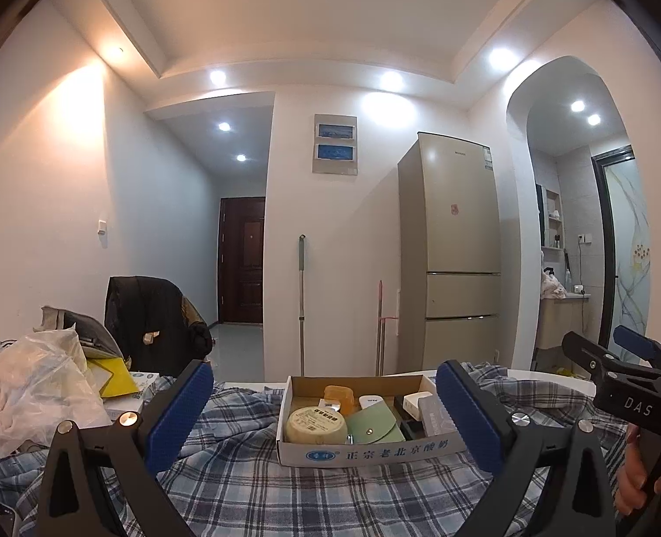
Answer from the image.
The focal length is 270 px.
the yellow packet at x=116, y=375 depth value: 34 centimeters
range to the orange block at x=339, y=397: 35 centimeters
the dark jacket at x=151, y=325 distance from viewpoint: 121 centimeters
